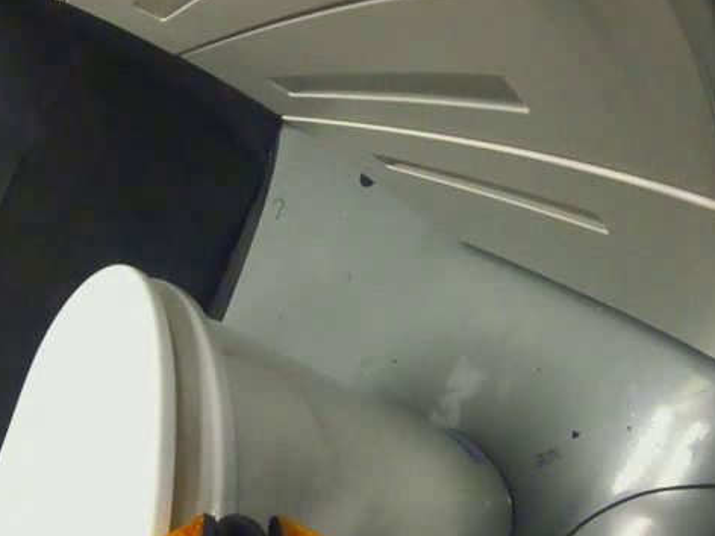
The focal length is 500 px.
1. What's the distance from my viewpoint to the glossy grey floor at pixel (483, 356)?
about 54.5 centimeters
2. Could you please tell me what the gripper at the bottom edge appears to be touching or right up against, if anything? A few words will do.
A white cylindrical container, apparently
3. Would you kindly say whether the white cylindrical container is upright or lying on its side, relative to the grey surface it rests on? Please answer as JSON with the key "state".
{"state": "upright"}
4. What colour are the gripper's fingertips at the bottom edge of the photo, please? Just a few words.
Orange and black
